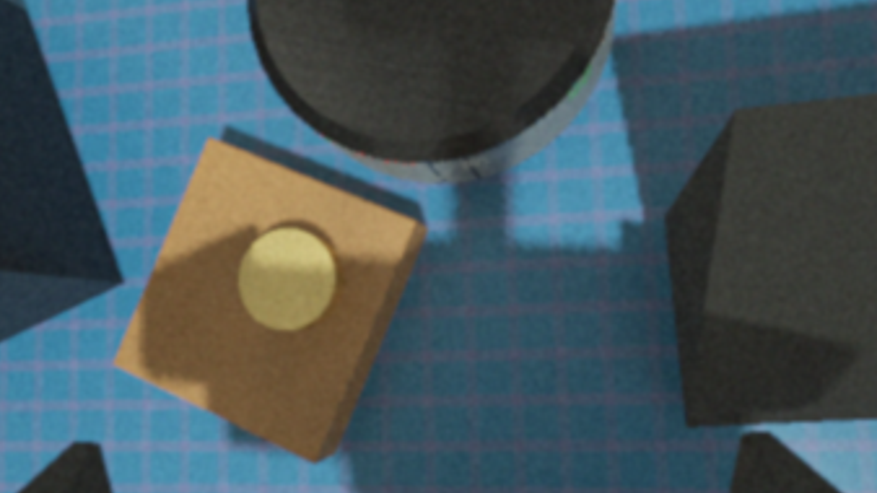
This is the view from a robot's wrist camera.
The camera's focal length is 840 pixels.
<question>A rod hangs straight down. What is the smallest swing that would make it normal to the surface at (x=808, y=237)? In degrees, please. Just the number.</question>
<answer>64</answer>
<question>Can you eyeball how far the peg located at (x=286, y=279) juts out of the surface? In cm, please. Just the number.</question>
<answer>0.8</answer>
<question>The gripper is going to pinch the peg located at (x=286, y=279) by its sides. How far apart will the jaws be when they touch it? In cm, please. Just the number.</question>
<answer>2.3</answer>
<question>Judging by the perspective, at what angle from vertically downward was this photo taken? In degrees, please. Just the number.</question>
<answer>11</answer>
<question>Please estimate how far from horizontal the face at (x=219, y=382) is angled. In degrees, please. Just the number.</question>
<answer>0</answer>
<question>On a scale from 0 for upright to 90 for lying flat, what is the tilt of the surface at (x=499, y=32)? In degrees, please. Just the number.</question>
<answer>90</answer>
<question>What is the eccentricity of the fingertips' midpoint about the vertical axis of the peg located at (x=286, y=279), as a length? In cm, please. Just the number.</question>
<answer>5.4</answer>
